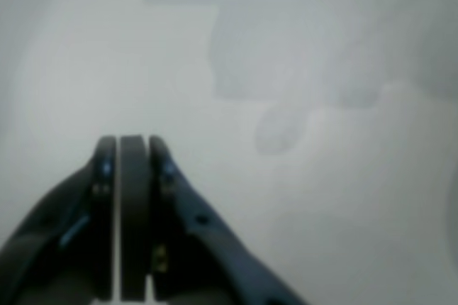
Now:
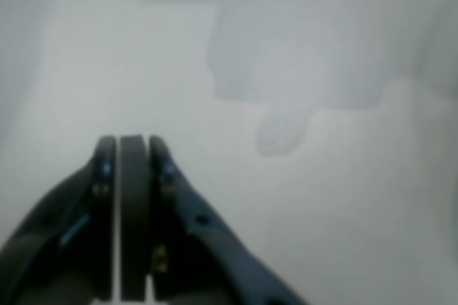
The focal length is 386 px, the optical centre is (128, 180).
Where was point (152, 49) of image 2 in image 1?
[150, 67]
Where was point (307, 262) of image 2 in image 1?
[305, 280]
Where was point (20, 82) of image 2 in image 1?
[19, 100]
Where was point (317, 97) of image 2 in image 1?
[314, 115]
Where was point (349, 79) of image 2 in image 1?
[346, 98]
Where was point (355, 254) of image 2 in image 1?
[353, 272]
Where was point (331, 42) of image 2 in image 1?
[328, 60]
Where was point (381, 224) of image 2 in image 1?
[379, 242]
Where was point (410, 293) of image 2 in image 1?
out of view
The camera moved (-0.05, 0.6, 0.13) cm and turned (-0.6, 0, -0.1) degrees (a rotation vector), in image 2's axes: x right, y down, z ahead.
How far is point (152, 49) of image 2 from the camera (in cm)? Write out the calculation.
Same point in image 1: (150, 67)
Lens distortion: small
Without the rotation = (150, 67) rotated by (0.6, 0, 0.1) degrees = (150, 63)
Shift in y = 63 - 49 = 14 px
Pixels from centre = 63 - 180 = -117 px
Depth = (focal length · move down - pixels from centre · move ahead) / shift = (386 · 0.6 - (-117) · 0.13) / 14 = (231.6 - (-15.21)) / 14 = 246.81 / 14 = 17.6 cm
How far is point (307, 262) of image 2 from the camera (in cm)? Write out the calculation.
Same point in image 1: (305, 280)
Lens distortion: small
Without the rotation = (305, 280) rotated by (0.6, 0, 0.1) degrees = (304, 276)
Shift in y = 276 - 262 = 14 px
Pixels from centre = 276 - 180 = 96 px
Depth = (focal length · move down - pixels from centre · move ahead) / shift = (386 · 0.6 - 96 · 0.13) / 14 = (231.6 - 12.48) / 14 = 219.12 / 14 = 15.7 cm
